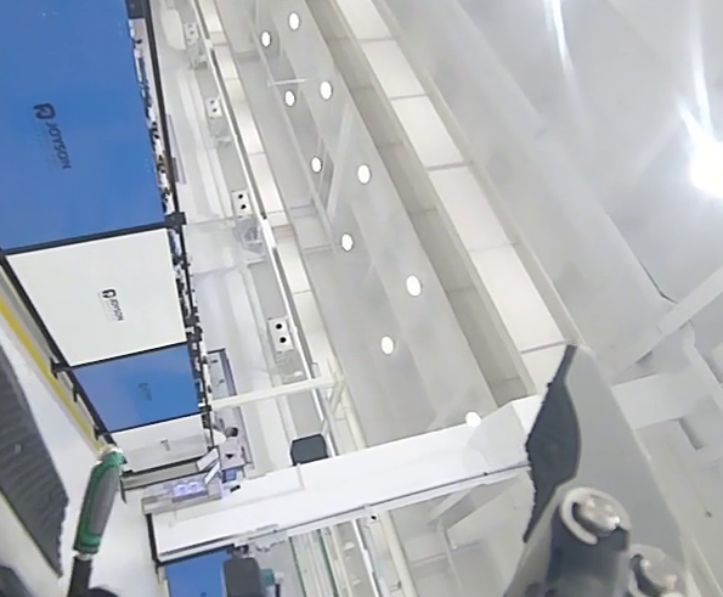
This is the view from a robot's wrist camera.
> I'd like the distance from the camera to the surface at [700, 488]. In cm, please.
582.7
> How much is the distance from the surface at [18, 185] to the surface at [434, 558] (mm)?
7057
